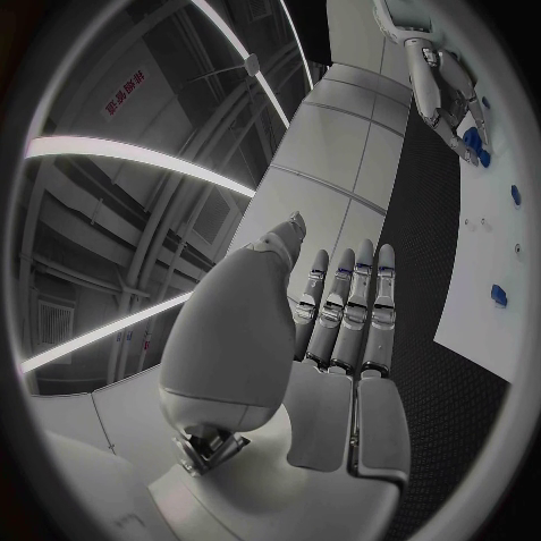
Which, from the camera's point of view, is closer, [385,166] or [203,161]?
[385,166]

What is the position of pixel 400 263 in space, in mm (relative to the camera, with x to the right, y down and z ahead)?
(347, -16, 324)

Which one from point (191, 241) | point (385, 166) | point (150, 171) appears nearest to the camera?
point (385, 166)

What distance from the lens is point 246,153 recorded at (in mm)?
2795

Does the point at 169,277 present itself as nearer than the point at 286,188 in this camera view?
No

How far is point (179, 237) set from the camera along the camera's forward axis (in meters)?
2.294

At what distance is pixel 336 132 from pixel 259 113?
5.651 feet

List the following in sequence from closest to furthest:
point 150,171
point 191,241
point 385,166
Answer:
point 385,166
point 150,171
point 191,241

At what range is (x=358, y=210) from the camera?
3.519ft

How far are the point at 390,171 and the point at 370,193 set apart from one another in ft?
0.943

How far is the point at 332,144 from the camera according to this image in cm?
121.0

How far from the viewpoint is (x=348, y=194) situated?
3.656 ft

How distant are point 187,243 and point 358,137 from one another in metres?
2.794

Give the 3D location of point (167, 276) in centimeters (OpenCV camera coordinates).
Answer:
(-157.5, 6.5, 205.5)

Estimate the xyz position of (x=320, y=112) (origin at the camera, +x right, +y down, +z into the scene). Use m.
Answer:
(0.537, -1.376, 1.300)

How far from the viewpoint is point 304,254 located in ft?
3.845

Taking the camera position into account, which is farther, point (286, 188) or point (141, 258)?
point (141, 258)

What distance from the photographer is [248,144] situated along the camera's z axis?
271.4 cm

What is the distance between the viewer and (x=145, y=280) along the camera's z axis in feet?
5.835

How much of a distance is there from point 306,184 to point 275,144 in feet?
8.700

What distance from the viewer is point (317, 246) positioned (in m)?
1.152

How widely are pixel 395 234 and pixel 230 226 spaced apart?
11.016 ft

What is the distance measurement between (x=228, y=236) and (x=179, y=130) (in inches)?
82.13
